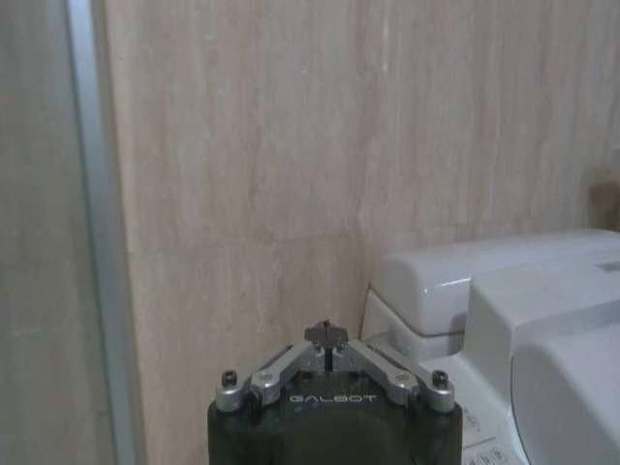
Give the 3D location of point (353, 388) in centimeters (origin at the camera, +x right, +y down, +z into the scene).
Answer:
(1.6, 4.9, 13.5)

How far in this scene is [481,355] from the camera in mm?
338

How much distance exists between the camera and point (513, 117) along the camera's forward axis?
0.622 meters

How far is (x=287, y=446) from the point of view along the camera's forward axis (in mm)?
108

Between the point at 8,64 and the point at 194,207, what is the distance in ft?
0.784

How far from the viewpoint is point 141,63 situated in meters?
0.430

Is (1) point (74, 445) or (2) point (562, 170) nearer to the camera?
(1) point (74, 445)

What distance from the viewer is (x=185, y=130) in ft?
1.488

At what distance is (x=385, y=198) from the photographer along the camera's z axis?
0.560 meters

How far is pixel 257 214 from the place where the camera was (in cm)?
49.7

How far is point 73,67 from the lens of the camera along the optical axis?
0.390 meters

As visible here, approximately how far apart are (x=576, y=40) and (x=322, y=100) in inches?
22.22

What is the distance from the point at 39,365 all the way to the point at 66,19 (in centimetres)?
32.8

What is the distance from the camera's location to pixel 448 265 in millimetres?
426

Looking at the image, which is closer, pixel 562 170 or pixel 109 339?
pixel 109 339

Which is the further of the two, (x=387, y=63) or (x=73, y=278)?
(x=387, y=63)

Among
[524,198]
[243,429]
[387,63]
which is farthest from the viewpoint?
[524,198]

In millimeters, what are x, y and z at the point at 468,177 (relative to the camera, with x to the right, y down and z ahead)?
(298, -88, 609)

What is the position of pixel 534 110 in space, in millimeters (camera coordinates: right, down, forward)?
(446, -195, 636)

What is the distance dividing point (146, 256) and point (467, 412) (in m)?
0.439

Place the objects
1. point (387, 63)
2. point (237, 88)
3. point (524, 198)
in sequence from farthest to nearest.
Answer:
point (524, 198) > point (387, 63) > point (237, 88)

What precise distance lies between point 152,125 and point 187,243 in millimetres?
135

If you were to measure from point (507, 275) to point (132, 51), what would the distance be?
0.528m
